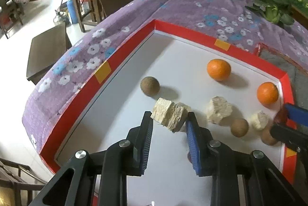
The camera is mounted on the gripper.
Which has the larger depth value, the pale chunk at (169,114) or the tray at (122,50)?
The tray
Let's figure out how wide the pale chunk at (169,114) is.
2.6 centimetres
